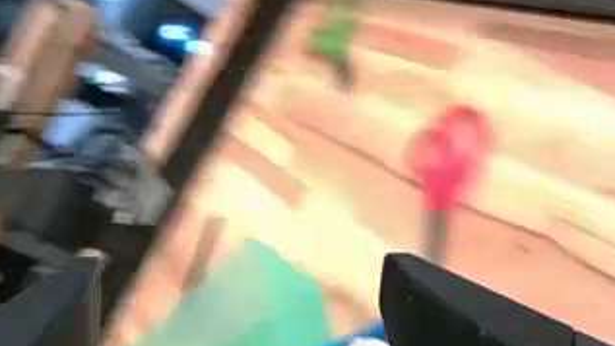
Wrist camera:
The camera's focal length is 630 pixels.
> How far would I have to move to get from the surface at column 249, row 195 to the surface at column 357, row 327 in a straight line? (Unit: centimeters) A rough figure will do. Use a full sentence.
Between the surface at column 249, row 195 and the surface at column 357, row 327, the distance is 22 cm.
> Determine whether the surface at column 357, row 327 is positioned at a distance of less than 80 cm from the camera. Reply YES or NO.
YES
> Could you estimate how far the surface at column 47, row 193 is from the camera? (Unit: centimeters) A rough figure will do. Use a full sentence.
In this image, the depth of the surface at column 47, row 193 is roughly 66 cm.
> how much deeper in the frame is the surface at column 229, row 63 than the surface at column 590, row 140
(Unit: centimeters) A rough figure will do. Use a full sentence.
Along the optical axis, the surface at column 229, row 63 is offset behind the surface at column 590, row 140 by 37 cm.
> What's the range from the camera to the surface at column 476, row 105? (Unit: centimeters) A rough figure will do. Use a full sentence.
From the lens, the surface at column 476, row 105 is about 46 cm away.
> Figure out whether the surface at column 249, row 195 or the surface at column 99, row 253 is nearer the camera. Use a full sentence.
Comparing the surface at column 99, row 253 and the surface at column 249, row 195, the smaller distance from the camera belongs to the surface at column 249, row 195.
> Determine the distance from the surface at column 229, row 63 to the surface at column 476, row 105. (Unit: centimeters) A rough figure will do. Use a full sentence.
The distance from the surface at column 229, row 63 to the surface at column 476, row 105 is 37 cm.
